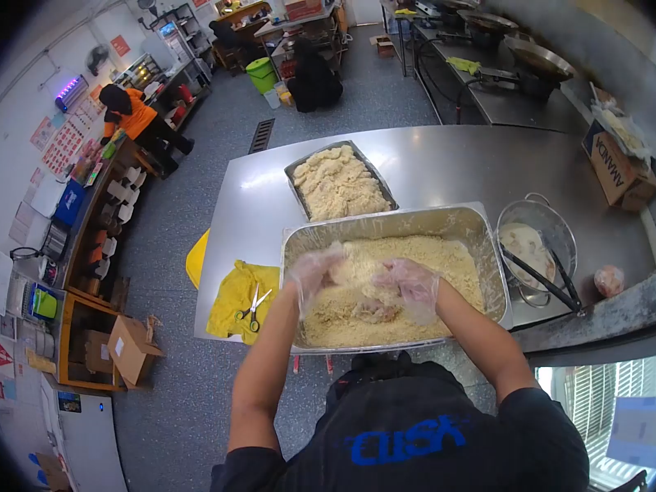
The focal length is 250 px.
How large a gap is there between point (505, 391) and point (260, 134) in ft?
8.86

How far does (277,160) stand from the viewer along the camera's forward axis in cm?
106.1

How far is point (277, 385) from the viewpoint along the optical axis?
1.221ft

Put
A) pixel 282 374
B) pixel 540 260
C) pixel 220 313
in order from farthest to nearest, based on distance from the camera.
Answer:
pixel 220 313, pixel 540 260, pixel 282 374

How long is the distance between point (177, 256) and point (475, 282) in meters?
2.31

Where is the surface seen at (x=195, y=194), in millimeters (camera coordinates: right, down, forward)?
(-1339, -519, 2267)

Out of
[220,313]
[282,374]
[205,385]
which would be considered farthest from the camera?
[205,385]

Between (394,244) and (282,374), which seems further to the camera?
(394,244)

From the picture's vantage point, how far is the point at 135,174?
2265 mm

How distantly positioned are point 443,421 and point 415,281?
0.851 ft

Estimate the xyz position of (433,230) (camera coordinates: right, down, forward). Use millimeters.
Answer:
(292, -44, 654)

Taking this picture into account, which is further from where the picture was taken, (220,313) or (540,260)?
(220,313)

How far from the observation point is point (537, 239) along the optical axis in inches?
22.08

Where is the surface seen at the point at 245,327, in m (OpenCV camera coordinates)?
(-0.254, 0.248, 0.715)

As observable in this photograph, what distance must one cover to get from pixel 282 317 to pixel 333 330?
23.4cm

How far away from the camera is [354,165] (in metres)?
0.79

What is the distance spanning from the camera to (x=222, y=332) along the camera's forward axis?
734 millimetres

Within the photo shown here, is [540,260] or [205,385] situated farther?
[205,385]

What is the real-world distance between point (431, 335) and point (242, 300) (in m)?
0.56

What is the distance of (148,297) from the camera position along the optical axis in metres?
1.91

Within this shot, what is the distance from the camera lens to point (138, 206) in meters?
2.30

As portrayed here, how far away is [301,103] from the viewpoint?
2.26 m

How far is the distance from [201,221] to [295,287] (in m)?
2.09
